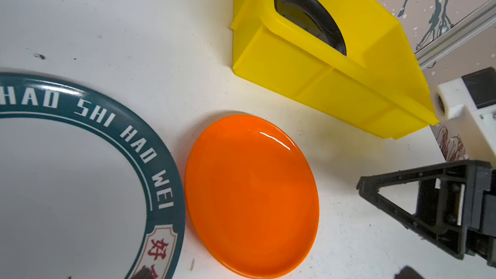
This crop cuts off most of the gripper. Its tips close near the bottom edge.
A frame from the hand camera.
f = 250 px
From the fingertips, the distance to the white dark-rimmed plate at (53, 200) comes to 157 mm.
The orange plate at (250, 181) is positioned to the gripper's left.
From the hand's current position, the yellow plastic bin at (368, 88) is to the right.
